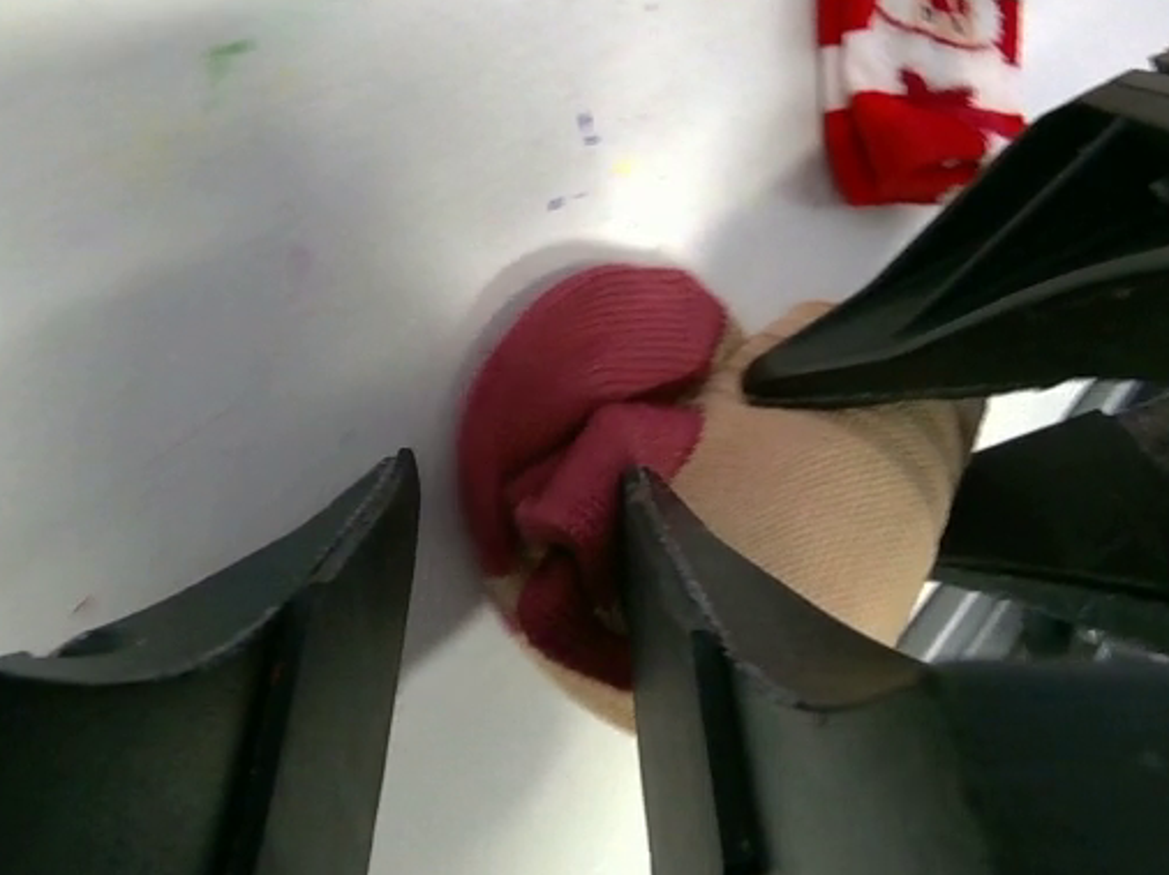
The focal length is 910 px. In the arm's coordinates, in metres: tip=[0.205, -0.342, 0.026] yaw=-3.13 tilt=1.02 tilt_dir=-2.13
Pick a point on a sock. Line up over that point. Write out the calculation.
Sock: at (615, 377)
Spot straight below the gripper: (517, 484)
Offset right in the picture ~ 0.022 m
Offset up in the picture ~ 0.017 m
Picture right, in the arm's axes = (cos(yaw), sin(yaw)) = (cos(-3.13), sin(-3.13)) = (-1.000, -0.012)
Picture up, in the arm's axes = (-sin(yaw), cos(yaw)) = (0.012, -1.000)
Move = offset right * picture right + offset up * picture up = 0.022 * (-1.000, -0.012) + 0.017 * (0.012, -1.000) = (-0.022, -0.017) m
Target = tip + move = (0.205, -0.342) + (-0.022, -0.017) = (0.183, -0.359) m
Distance to move = sqrt((-0.022)**2 + (-0.017)**2) = 0.028 m
Lined up to begin with (within 0.02 m)? 0.028 >= 0.02, so no
